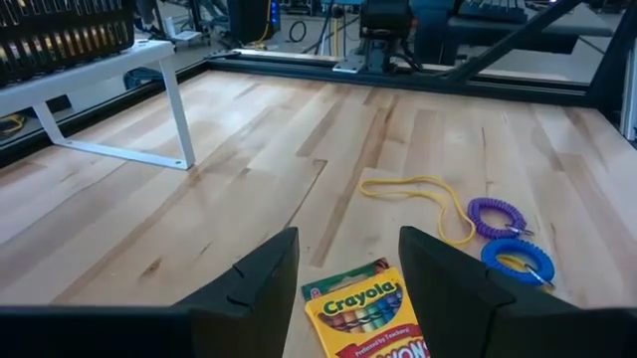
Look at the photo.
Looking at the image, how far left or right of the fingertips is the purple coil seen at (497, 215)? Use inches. 6.0 right
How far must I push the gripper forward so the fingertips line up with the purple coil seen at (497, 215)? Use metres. 0.173
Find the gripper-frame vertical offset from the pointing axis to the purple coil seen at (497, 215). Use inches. 2.9 down
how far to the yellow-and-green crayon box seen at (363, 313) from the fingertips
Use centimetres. 12.0
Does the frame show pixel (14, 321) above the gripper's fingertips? no
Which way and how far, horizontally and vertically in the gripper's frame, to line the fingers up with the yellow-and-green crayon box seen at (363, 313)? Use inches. 0.7 right, 3.8 down
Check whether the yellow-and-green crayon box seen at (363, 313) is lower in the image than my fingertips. yes
